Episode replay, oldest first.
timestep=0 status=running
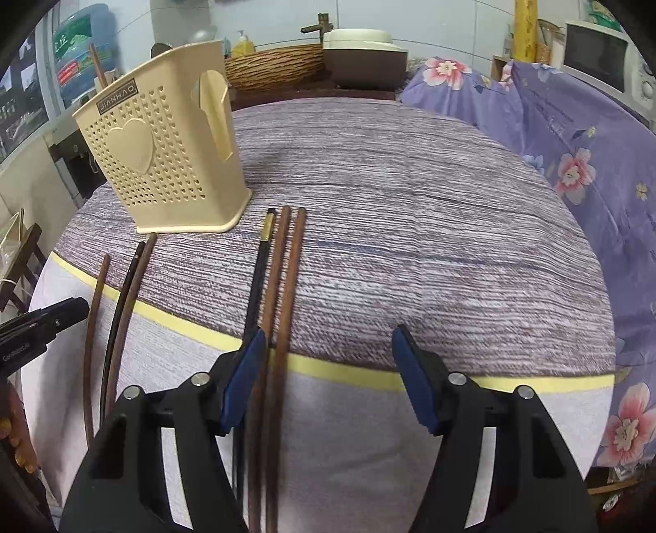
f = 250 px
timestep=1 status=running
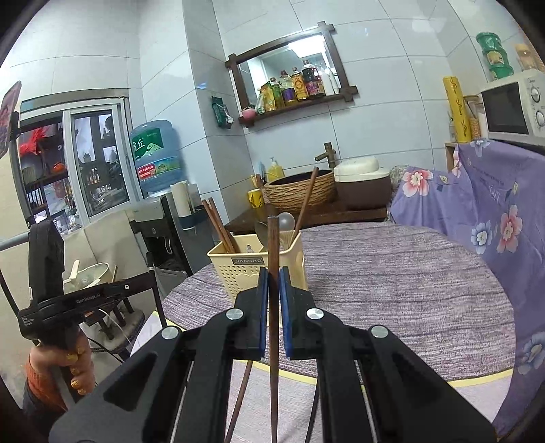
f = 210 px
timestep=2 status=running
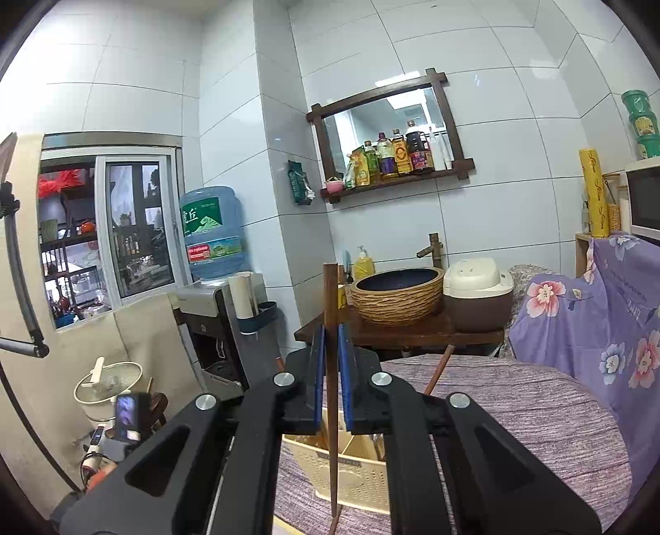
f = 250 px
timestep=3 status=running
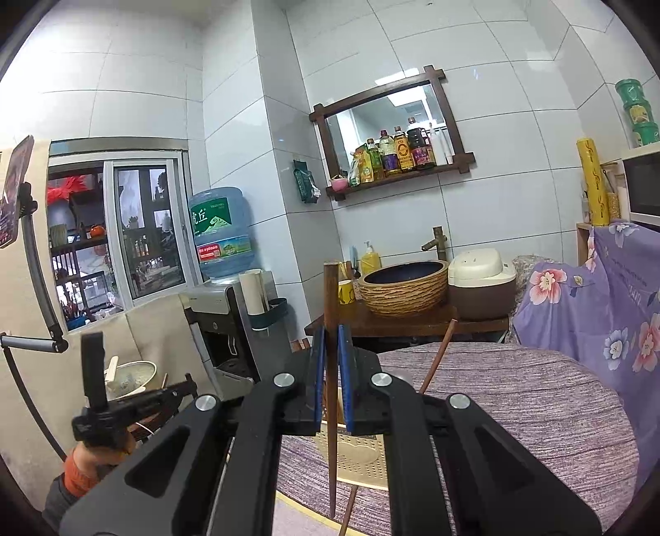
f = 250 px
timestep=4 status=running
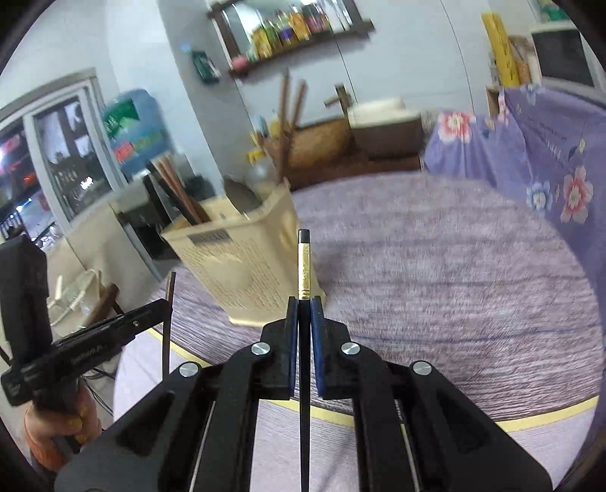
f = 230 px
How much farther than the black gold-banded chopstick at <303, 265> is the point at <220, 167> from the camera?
Approximately 82.4 cm
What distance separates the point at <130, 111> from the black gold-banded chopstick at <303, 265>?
Approximately 107.6 cm
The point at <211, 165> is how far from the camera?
Approximately 95.0 cm
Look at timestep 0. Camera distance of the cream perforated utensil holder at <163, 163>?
Approximately 15.2 cm
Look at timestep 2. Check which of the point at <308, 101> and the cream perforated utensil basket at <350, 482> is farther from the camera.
The point at <308, 101>
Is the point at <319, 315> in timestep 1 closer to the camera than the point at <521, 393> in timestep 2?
Yes
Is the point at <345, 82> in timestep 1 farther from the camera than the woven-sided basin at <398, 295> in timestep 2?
Yes
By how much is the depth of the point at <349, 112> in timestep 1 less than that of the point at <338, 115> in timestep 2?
16.3 cm
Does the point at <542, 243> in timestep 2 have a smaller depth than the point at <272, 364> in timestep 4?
No
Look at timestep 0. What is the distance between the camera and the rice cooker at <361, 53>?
Approximately 46.4 cm
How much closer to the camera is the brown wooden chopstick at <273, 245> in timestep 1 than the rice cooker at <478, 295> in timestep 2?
50.8 cm
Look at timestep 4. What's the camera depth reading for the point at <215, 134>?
Approximately 93.1 cm
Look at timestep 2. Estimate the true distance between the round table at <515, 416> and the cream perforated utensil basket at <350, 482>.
Approximately 32.4 cm
